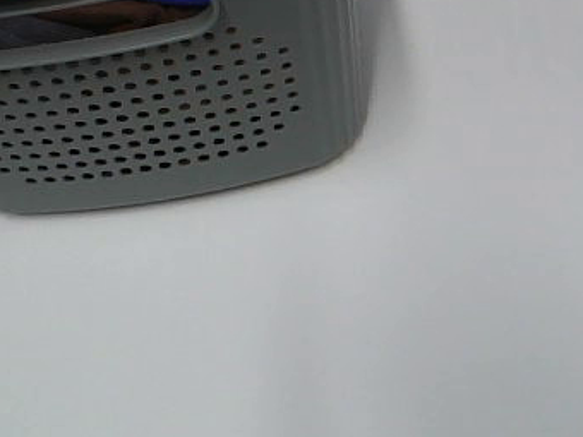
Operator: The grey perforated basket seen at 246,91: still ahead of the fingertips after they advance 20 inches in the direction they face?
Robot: nope
